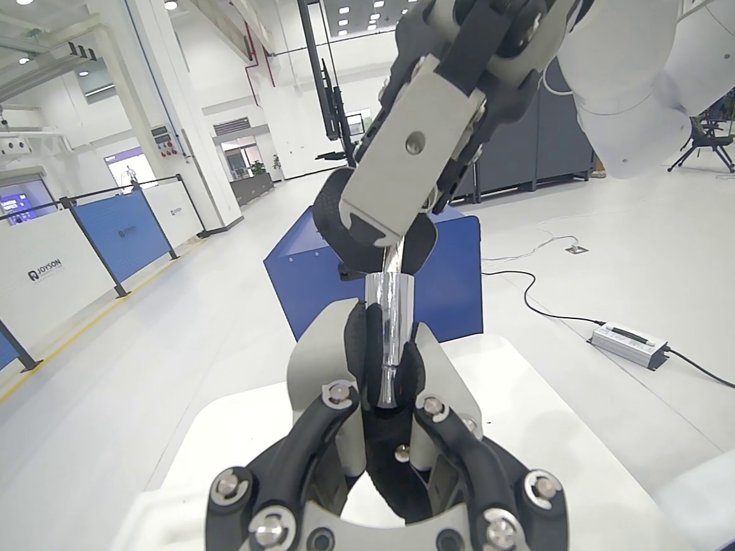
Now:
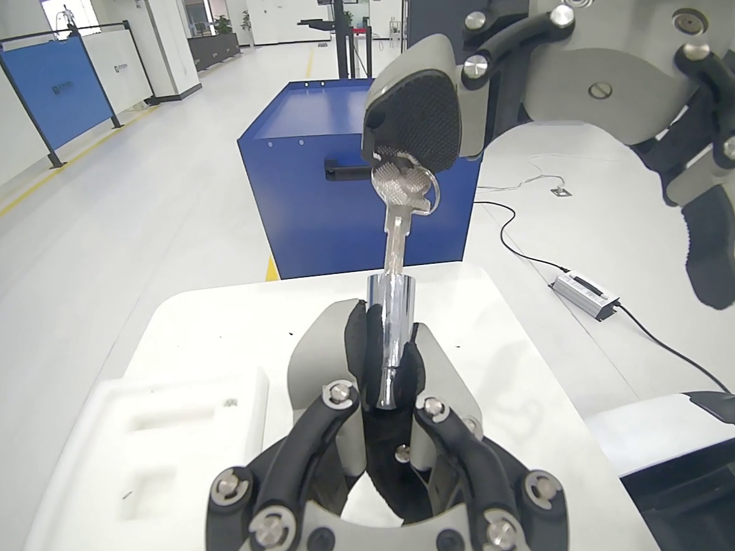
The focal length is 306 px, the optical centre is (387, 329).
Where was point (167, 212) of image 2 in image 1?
[215, 324]
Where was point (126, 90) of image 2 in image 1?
[181, 228]
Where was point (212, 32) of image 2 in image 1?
[250, 174]
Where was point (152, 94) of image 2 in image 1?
[203, 229]
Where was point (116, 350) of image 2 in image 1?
[165, 459]
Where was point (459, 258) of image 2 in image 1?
[479, 330]
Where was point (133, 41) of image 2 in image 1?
[185, 189]
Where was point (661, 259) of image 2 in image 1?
[701, 294]
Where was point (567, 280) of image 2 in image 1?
[605, 333]
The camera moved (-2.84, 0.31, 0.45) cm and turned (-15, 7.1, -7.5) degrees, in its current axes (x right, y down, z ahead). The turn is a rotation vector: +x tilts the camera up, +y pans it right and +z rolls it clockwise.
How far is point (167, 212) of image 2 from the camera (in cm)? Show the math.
In image 1: (215, 324)
Lens distortion: too large to triangulate
Estimated depth ≈ 205.2 cm
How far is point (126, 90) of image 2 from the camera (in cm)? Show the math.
In image 1: (181, 228)
Lens distortion: too large to triangulate
Estimated depth ≈ 394.3 cm
